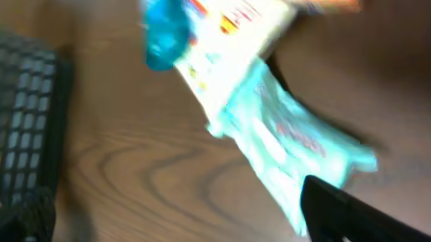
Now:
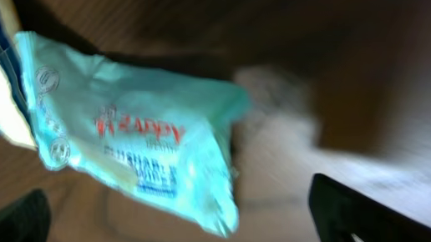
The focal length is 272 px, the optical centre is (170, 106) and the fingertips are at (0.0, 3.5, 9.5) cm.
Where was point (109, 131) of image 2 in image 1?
[282, 131]
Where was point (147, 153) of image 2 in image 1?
[300, 152]
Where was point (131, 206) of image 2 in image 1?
[248, 184]
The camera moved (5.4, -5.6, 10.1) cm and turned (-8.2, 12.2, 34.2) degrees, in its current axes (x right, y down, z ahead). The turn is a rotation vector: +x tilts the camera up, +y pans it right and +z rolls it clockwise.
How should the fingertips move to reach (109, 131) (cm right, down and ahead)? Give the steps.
In image 1: (282, 131)
Lens distortion: small
With the camera's turn undone = (282, 131) rotated by (8.2, -12.2, -34.2) degrees = (207, 46)
Parallax in x = 207 − 109 = 98 px
Pixels from centre = 207 − 170 = 37 px
Depth = (focal length × move right − pixels from centre × move ahead) / parallax = (272 × 5.4 − 37 × 10.1) / 98 = (1468.8 − 373.7) / 98 = 1095.1 / 98 = 11.2 cm
Right of the camera = (x − centre x) × depth / focal length = (109 − 170) × 11.2 / 272 = -2.5 cm
Down from the camera = (y − centre y) × depth / focal length = (131 − 106) × 11.2 / 272 = 1.0 cm
Offset = (right, down, depth) − fingertips = (-2.5, 1.0, 11.2) − (0.0, 3.5, 9.5) = (-2.5, -2.5, 1.7) cm
Between the fingers? no
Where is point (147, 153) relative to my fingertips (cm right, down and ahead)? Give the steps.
In image 1: (300, 152)
Lens distortion: small
With the camera's turn undone = (300, 152) rotated by (8.2, -12.2, -34.2) degrees = (230, 54)
Parallax in y = 54 − 153 = -99 px
Pixels from centre = 54 − 106 = -52 px
Depth = (focal length × move down − pixels from centre × move ahead) / parallax = (272 × (-5.6) − (-52) × 10.1) / (-99) = (-1523.2 − (-525.2)) / (-99) = -998 / (-99) = 10.1 cm
Right of the camera = (x − centre x) × depth / focal length = (147 − 170) × 10.1 / 272 = -0.9 cm
Down from the camera = (y − centre y) × depth / focal length = (153 − 106) × 10.1 / 272 = 1.7 cm
Offset = (right, down, depth) − fingertips = (-0.9, 1.7, 10.1) − (0.0, 3.5, 9.5) = (-0.9, -1.8, 0.6) cm
Between the fingers? maybe
